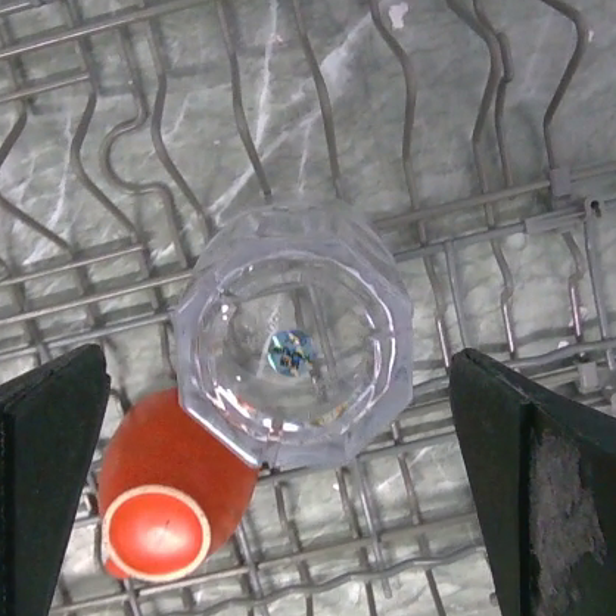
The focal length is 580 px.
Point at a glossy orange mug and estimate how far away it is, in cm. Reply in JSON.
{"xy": [176, 492], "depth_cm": 19.8}
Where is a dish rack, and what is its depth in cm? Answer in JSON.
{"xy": [9, 84], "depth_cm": 23.2}
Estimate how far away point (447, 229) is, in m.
0.24
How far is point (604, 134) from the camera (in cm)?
23.9
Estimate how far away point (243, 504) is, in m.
0.23
